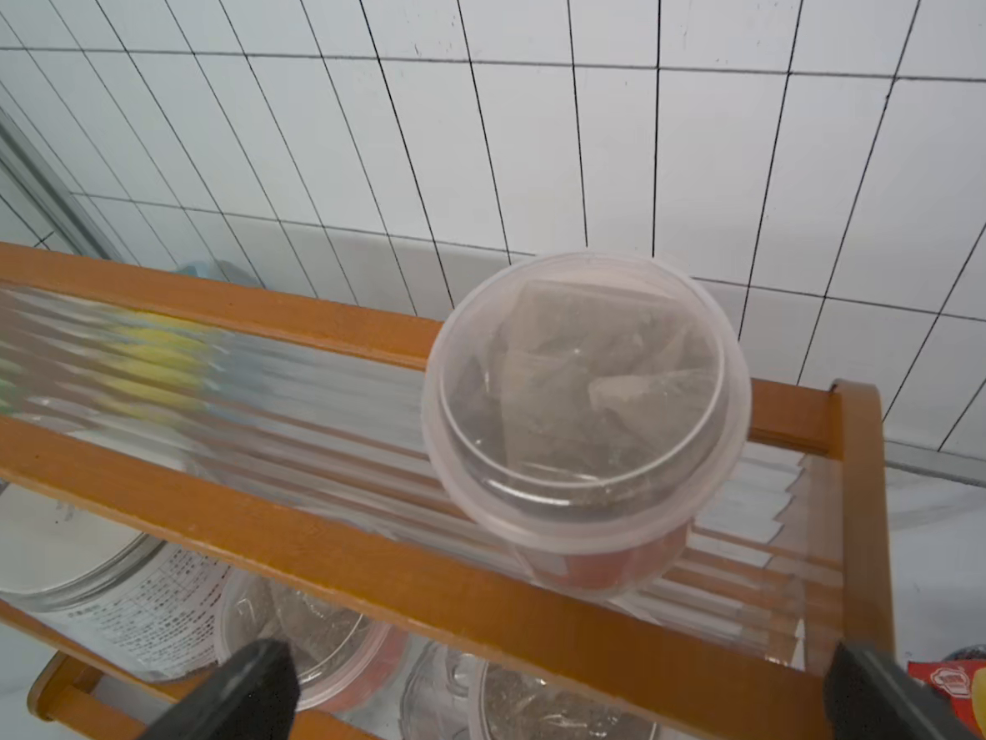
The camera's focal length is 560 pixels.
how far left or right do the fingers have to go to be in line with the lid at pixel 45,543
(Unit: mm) left by 213 mm
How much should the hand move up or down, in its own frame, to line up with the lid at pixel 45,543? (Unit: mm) down by 80 mm
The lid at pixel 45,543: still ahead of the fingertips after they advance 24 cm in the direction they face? nope
